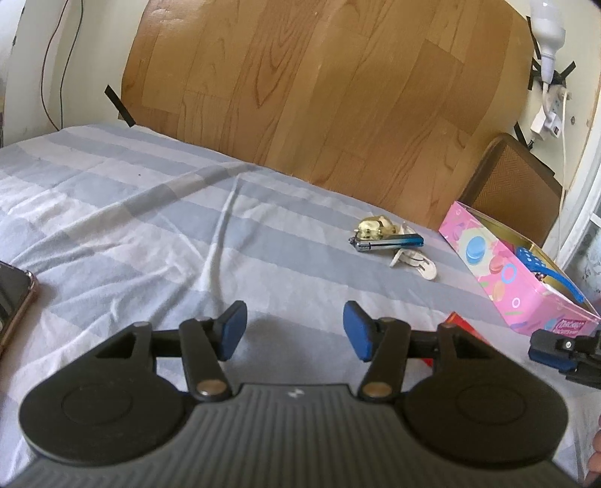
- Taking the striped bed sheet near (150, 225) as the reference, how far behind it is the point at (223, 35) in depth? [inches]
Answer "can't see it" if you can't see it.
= 5.7
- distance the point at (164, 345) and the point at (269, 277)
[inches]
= 5.2
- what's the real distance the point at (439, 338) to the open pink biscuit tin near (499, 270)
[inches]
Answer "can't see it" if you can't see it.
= 13.3
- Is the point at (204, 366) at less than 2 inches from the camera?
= No
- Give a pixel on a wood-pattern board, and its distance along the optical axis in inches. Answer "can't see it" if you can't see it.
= (319, 86), 16.0 inches
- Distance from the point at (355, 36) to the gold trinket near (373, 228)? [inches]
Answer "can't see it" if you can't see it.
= 12.6
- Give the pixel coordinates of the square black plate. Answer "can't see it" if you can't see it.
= can't see it
